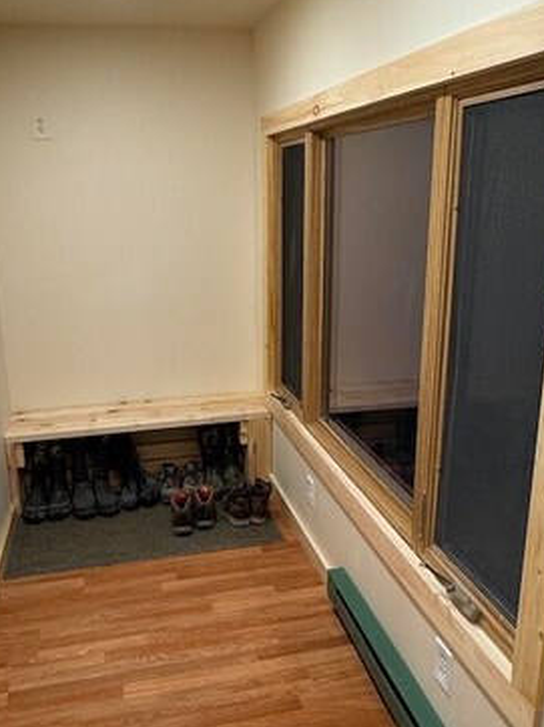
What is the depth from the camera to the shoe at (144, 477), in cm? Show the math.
Edge pixels: (136, 439), (144, 507)
Physical span parallel to the image plane ≈ 38.2 cm
Span in pixels = √((144 − 136)² + (507 − 439)²) = 68 px
Focal length ≈ 630 px
Depth = focal length × physical span ÷ span in pixels = 630 × 38.2 ÷ 68 = 353.9 cm
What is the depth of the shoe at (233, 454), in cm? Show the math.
Edge pixels: (232, 424), (235, 484)
Physical span parallel to the image plane ≈ 36.1 cm
Span in pixels = √((235 − 232)² + (484 − 424)²) = 60 px
Depth = focal length × physical span ÷ span in pixels = 630 × 36.1 ÷ 60 = 379.1 cm
